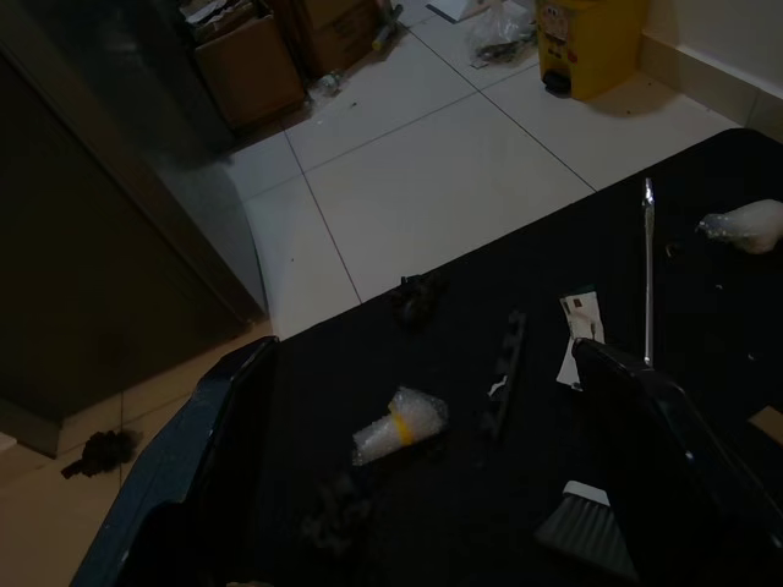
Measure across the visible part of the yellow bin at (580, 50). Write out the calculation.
Physical size ≈ 19.3 cm
Opposite edges: (538, 50), (638, 50)
Apparent size = 638 − 538 = 100 px
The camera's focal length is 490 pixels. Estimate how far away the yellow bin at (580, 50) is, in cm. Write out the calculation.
Distance from the camera = focal length × physical size ÷ apparent size = 490 × 19.3 ÷ 100 = 94.6 cm
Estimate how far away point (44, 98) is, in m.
0.528
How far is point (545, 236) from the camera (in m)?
0.808
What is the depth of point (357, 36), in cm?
131.7
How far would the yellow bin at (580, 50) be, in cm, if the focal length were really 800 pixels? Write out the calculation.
Distance from the camera = focal length × physical size ÷ apparent size = 800 × 19.3 ÷ 100 = 154.4 cm
